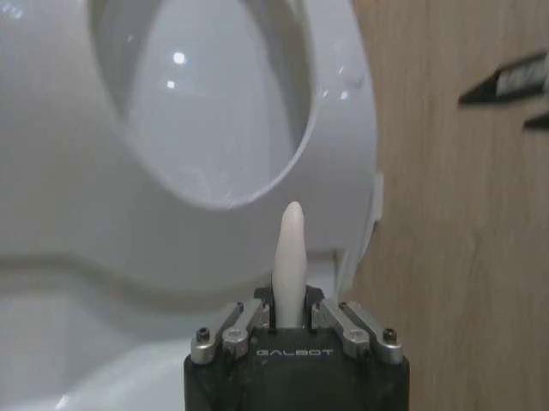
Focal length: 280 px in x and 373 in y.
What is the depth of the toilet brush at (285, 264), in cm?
18.1
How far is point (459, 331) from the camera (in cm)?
50.8
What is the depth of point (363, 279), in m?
0.696
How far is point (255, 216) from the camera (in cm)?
25.4
